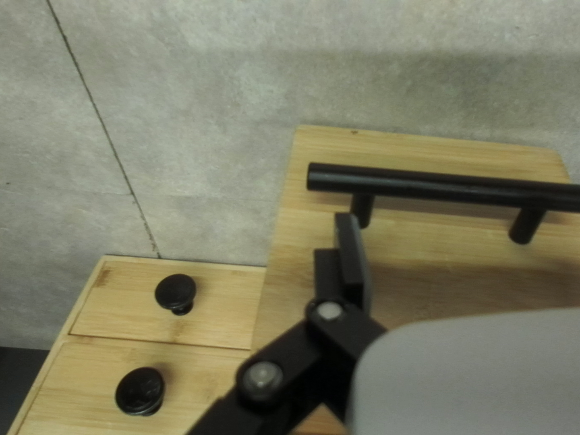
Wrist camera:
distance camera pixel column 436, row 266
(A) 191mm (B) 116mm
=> (A) 191mm
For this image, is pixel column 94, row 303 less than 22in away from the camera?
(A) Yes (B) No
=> (A) Yes
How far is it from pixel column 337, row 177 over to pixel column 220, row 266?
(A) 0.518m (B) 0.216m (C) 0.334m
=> (B) 0.216m
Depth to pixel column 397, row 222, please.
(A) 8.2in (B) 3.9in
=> (A) 8.2in
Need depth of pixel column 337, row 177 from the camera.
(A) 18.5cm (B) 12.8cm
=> (A) 18.5cm
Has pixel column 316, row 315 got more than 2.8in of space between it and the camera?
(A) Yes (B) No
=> (A) Yes
